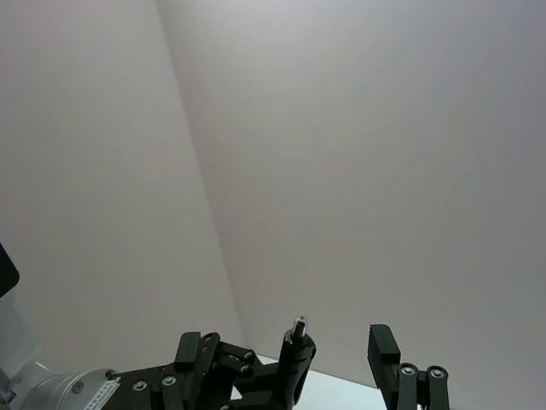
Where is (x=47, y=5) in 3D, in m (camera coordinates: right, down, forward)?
(-0.347, -0.307, 0.635)

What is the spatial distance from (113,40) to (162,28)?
0.11 meters

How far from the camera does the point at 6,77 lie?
1.976ft

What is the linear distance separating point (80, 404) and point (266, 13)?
0.57 m

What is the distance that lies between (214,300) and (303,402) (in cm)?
27.6

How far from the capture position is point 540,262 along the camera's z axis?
41.3cm

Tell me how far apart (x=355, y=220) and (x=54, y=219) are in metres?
0.47

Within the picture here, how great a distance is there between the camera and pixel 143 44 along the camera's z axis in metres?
0.73

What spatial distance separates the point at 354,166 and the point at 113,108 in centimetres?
42.2

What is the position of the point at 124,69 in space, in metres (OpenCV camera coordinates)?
(-0.258, -0.235, 0.712)

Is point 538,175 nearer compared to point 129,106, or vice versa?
point 538,175

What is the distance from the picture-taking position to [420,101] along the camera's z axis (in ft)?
1.56

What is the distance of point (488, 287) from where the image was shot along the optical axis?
46.2cm

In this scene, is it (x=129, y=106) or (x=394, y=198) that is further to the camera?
(x=129, y=106)

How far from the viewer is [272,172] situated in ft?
2.34

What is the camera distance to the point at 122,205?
2.324 ft

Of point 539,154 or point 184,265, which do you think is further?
point 184,265

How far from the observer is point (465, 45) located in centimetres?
42.5

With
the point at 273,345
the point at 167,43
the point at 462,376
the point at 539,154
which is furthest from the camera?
the point at 273,345

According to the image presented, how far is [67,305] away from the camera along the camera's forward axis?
0.65 meters

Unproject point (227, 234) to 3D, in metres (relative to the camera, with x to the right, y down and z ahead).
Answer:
(-0.100, 0.065, 0.886)

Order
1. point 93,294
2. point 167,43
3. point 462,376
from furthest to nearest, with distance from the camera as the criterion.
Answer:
point 167,43, point 93,294, point 462,376

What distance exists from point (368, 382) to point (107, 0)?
770 millimetres
